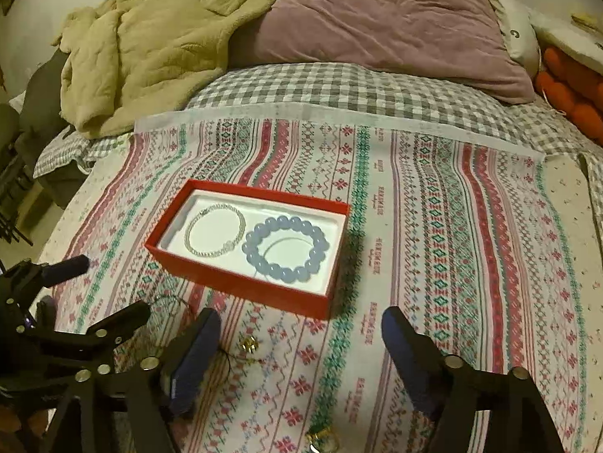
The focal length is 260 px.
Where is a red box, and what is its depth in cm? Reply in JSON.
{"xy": [287, 299], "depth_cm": 20.1}
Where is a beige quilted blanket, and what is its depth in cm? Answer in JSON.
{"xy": [144, 49], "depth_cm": 46.8}
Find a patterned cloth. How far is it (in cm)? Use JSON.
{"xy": [354, 87], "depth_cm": 38.2}
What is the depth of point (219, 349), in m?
0.213
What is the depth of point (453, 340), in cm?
19.1
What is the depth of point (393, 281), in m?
0.234
